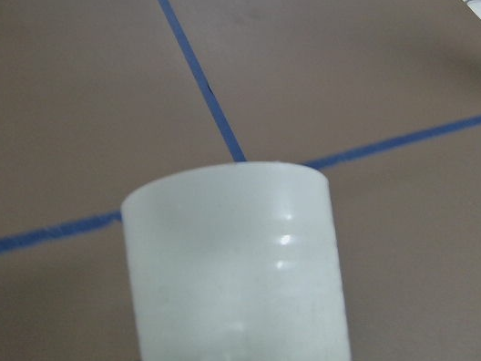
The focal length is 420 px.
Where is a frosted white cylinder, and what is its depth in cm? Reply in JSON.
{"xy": [235, 274], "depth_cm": 10.2}
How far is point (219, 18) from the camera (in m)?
0.411
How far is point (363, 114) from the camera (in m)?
0.383
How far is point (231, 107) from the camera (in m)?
0.352
